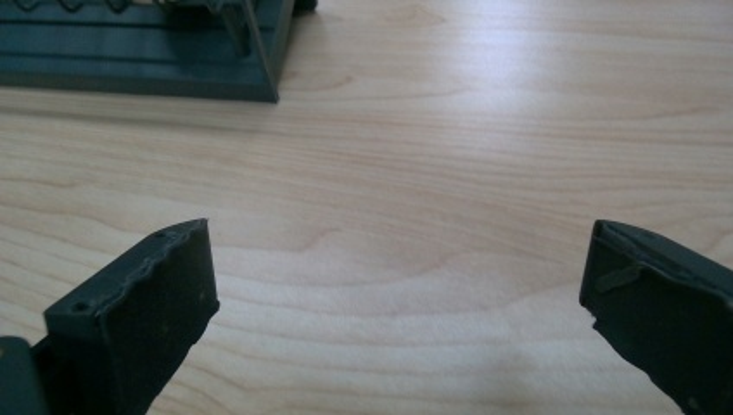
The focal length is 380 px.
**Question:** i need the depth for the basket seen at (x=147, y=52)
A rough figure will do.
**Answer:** 213 mm

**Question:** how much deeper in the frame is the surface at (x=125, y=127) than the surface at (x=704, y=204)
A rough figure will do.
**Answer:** 56 mm

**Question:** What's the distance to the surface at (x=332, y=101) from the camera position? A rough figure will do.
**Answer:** 204 mm

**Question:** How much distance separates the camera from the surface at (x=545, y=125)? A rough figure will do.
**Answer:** 182 mm

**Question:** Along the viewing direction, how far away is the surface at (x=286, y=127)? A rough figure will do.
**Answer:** 196 mm

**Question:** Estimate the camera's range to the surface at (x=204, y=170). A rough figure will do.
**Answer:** 185 mm

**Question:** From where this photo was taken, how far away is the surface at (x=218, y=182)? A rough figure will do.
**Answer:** 180 mm

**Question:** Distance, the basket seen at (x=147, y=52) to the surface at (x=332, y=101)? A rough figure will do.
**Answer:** 111 mm

